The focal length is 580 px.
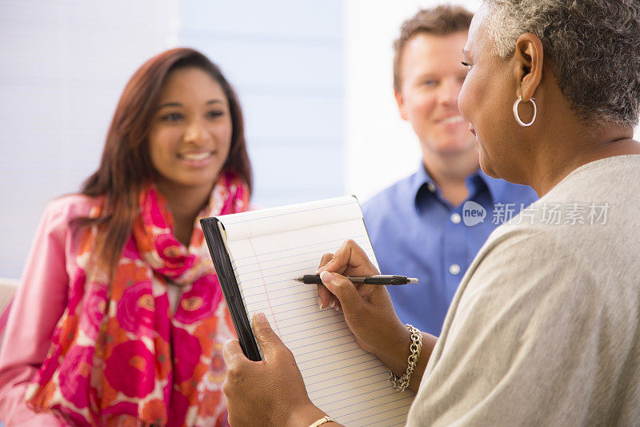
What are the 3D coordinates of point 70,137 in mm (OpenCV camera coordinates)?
(-1755, -534, 4090)

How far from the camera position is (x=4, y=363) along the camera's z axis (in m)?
1.65

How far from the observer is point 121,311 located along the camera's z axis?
5.61ft

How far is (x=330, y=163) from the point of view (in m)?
5.34

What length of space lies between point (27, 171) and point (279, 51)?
2.28 meters

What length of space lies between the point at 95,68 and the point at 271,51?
60.0 inches

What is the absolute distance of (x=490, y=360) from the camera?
62cm

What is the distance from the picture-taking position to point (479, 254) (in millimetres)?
690

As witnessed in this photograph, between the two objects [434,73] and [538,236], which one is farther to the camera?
[434,73]

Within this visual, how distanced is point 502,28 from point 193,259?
4.21 ft

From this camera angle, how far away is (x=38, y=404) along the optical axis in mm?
1583

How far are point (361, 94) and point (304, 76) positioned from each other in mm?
559

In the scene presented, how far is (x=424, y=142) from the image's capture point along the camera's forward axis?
164 cm

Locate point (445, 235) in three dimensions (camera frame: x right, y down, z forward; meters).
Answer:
(0.33, 0.06, 1.55)

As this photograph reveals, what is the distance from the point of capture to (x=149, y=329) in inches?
66.8

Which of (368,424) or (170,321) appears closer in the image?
(368,424)

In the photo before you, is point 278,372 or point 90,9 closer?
point 278,372

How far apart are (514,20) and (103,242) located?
1400 millimetres

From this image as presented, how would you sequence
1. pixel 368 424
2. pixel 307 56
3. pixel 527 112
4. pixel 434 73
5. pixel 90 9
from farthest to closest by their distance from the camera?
pixel 307 56
pixel 90 9
pixel 434 73
pixel 368 424
pixel 527 112

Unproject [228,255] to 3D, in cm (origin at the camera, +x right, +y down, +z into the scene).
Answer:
(-14, 6, 90)

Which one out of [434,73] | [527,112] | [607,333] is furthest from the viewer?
[434,73]

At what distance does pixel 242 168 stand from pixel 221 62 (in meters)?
3.08

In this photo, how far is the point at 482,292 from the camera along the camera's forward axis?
64 centimetres
